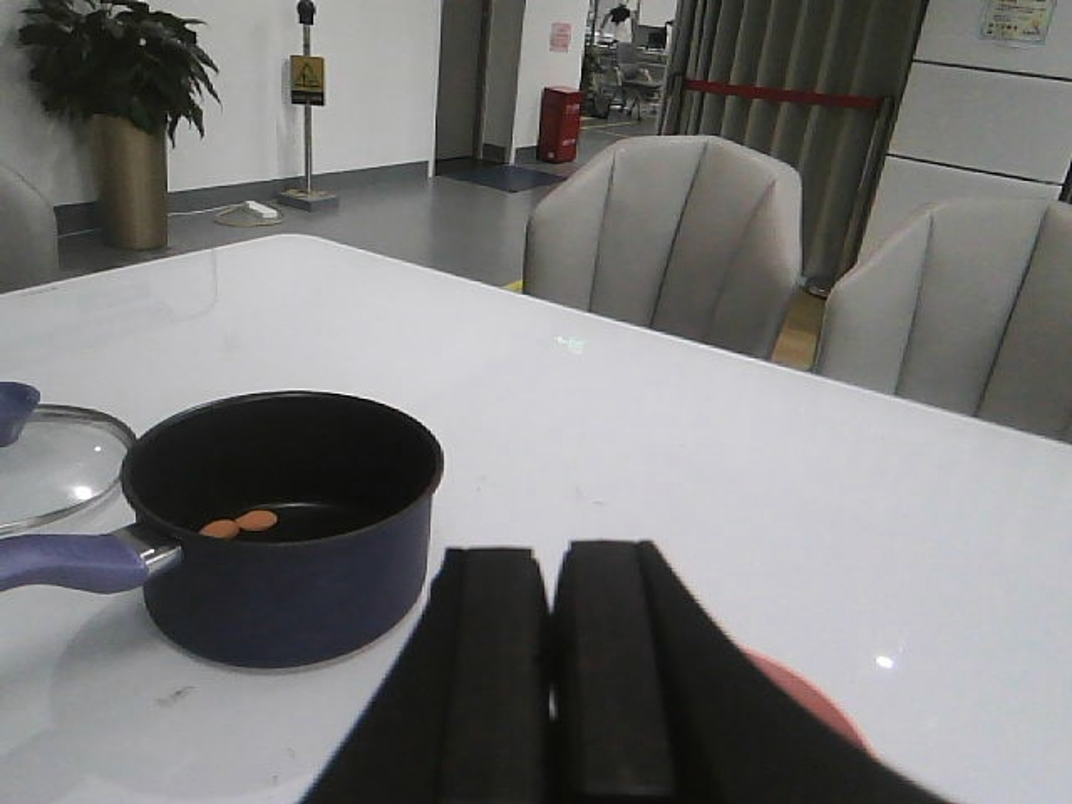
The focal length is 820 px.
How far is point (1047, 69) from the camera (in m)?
2.66
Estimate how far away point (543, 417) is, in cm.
74.2
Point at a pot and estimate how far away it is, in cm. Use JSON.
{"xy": [295, 593], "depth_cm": 40.8}
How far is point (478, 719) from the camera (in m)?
0.09
